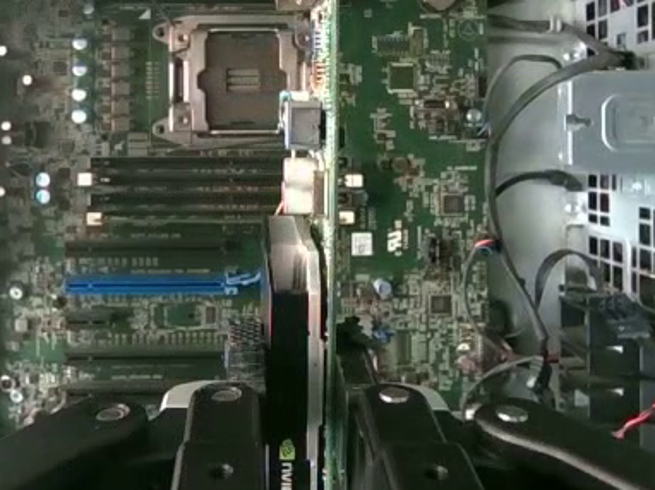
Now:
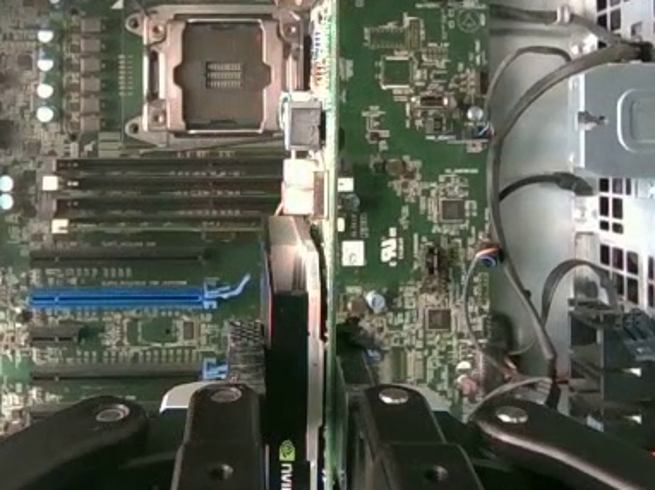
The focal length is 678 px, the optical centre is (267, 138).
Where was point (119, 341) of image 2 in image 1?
[146, 325]
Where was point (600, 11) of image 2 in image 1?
[589, 21]
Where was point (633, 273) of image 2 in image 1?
[618, 261]
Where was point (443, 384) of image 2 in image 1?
[444, 364]
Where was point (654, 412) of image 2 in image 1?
[634, 385]
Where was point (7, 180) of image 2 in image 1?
[44, 177]
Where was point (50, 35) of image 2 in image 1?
[84, 43]
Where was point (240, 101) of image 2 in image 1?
[258, 104]
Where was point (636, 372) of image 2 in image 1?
[619, 349]
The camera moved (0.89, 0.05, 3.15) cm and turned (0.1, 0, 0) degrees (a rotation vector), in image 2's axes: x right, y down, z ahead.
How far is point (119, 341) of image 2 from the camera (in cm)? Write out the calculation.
Match in image 1: (146, 325)
Lens distortion: small
Without the rotation = (146, 325) rotated by (-0.1, 0, 0) degrees = (146, 326)
Shift in x = 146 - 119 = 27 px
Pixels from centre = 146 - 267 = -121 px
Depth = (focal length · move right - pixels from centre · move ahead) / shift = (678 · 0.89 - (-121) · 3.15) / 27 = (603.42 - (-381.15)) / 27 = 984.57 / 27 = 36.5 cm
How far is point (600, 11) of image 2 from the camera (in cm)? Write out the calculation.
Match in image 1: (589, 21)
Lens distortion: small
Without the rotation = (589, 21) rotated by (-0.1, 0, 0) degrees = (589, 22)
Shift in x = 589 - 600 = -11 px
Pixels from centre = 589 - 267 = 322 px
Depth = (focal length · move right - pixels from centre · move ahead) / shift = (678 · 0.89 - 322 · 3.15) / (-11) = (603.42 - 1014.3) / (-11) = -410.88 / (-11) = 37.4 cm
